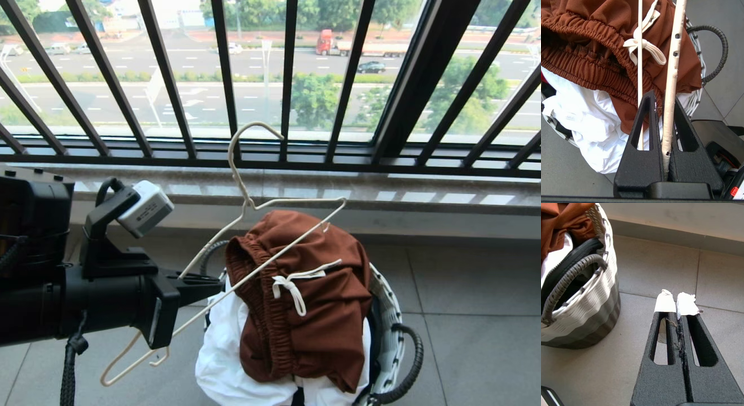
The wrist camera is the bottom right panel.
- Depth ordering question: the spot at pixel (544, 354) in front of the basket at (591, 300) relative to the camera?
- Nope
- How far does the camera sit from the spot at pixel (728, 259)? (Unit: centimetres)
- 81.2 cm
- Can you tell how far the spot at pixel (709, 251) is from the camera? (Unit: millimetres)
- 825 mm
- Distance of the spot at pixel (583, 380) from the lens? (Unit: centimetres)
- 65.5 cm
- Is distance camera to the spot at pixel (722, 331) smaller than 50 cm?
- Nope
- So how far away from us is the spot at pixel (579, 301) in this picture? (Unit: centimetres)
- 37.5 cm
